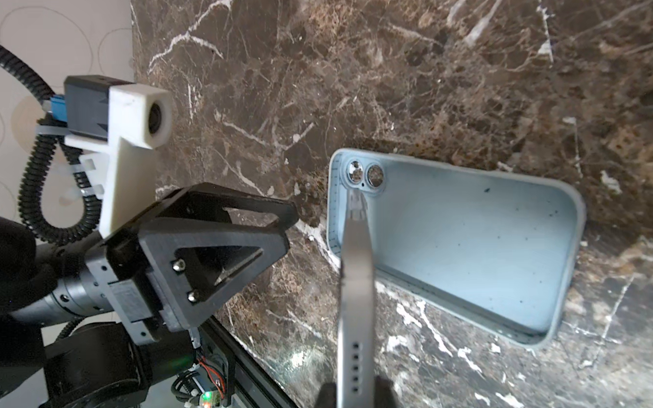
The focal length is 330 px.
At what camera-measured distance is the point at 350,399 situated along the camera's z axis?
71 millimetres

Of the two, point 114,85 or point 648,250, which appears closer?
point 648,250

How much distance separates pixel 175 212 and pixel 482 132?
201 millimetres

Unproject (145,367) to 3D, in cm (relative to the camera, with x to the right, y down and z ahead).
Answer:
(-20.7, 17.7, 39.7)

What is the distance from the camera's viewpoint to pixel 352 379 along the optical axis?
0.236 ft

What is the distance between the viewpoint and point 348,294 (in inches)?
2.90

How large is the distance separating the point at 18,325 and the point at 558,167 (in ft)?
1.130

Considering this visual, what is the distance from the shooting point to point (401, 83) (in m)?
0.193

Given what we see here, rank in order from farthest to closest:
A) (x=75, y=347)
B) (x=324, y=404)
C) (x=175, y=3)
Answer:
(x=175, y=3)
(x=75, y=347)
(x=324, y=404)

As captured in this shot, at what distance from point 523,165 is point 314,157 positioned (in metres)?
0.150

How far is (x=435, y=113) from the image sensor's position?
0.586 feet

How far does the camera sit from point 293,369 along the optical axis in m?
0.307

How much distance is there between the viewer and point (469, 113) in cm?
16.5

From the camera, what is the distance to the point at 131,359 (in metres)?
0.383

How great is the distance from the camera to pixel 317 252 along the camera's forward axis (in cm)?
26.5

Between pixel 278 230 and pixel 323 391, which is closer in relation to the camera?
pixel 323 391

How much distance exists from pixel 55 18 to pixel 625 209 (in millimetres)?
722

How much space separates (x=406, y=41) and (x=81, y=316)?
10.67 inches

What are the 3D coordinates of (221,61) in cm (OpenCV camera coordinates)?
(-10.5, -13.5, 35.1)

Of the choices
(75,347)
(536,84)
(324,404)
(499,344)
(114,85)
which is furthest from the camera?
(75,347)

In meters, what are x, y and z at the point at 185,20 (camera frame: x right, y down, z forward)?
(-0.161, -0.199, 0.405)

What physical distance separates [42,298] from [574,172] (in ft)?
1.017

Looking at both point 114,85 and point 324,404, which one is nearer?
point 324,404
